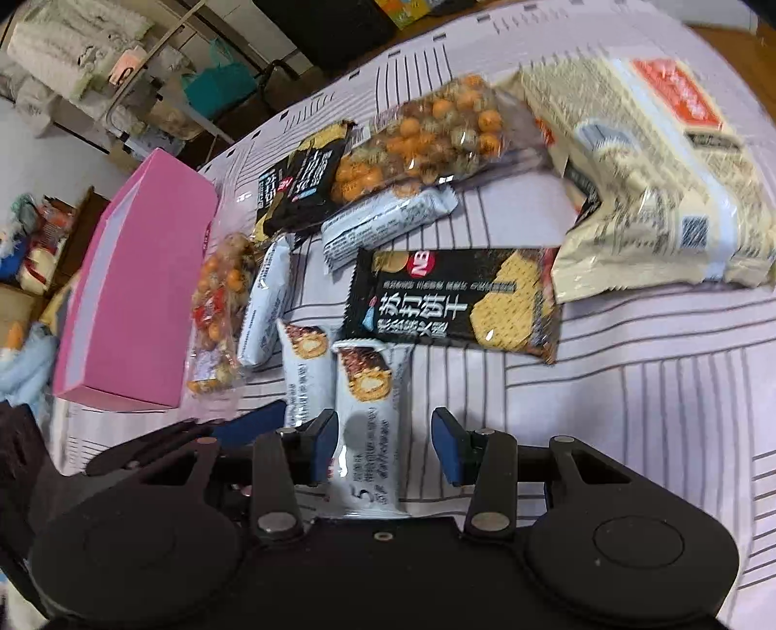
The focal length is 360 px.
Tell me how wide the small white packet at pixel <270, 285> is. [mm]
Somewhere near 25 mm.
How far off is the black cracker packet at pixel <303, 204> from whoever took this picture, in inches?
Looks like 9.6 in.
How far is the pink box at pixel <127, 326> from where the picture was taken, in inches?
Looks like 11.1 in.
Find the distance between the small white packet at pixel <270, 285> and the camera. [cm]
The depth is 24.0 cm.
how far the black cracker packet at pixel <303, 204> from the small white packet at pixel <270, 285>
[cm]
6.3 cm or so.
